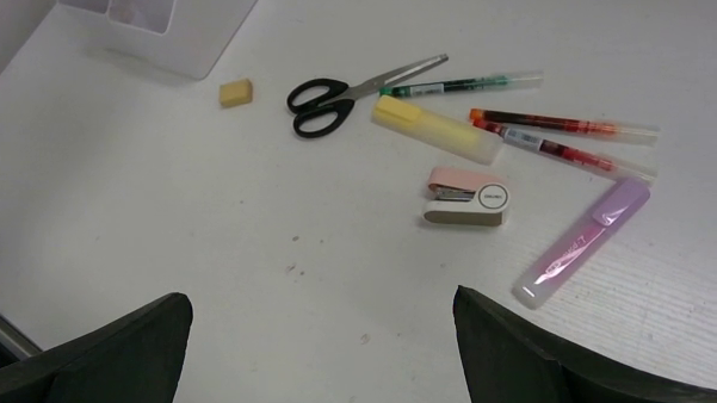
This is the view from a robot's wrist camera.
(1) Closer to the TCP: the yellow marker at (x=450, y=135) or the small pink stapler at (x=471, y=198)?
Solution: the small pink stapler
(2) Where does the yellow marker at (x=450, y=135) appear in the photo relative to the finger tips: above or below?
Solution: above
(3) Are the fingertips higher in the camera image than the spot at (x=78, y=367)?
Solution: yes
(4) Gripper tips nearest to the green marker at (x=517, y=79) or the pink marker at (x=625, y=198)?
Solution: the pink marker
